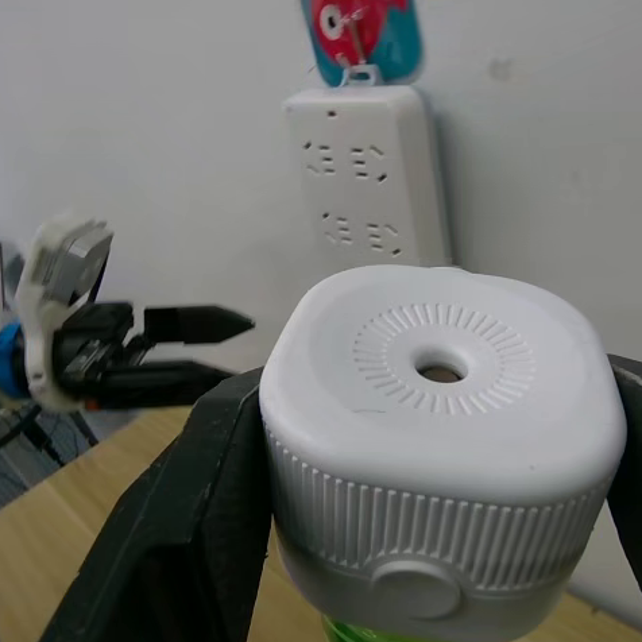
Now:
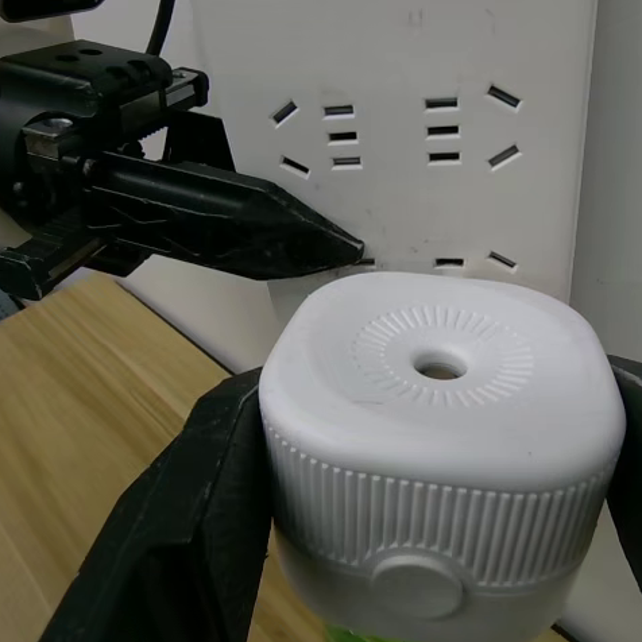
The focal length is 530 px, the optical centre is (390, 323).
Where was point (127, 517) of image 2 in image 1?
on the gripper
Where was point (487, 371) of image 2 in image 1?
moved
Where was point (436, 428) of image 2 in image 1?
moved
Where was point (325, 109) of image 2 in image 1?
[340, 230]
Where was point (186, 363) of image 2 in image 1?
hidden
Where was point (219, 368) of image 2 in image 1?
hidden
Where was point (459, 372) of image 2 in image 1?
moved
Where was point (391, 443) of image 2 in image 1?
moved
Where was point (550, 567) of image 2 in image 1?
on the gripper
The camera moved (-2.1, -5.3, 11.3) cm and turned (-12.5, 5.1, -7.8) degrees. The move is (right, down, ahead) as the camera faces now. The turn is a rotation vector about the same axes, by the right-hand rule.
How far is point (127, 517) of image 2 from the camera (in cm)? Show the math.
In image 1: it moves with the camera, so can't triangulate
Estimated depth ≈ 6.1 cm
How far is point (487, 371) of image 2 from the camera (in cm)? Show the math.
In image 1: it moved, so can't triangulate
Estimated depth ≈ 8.7 cm
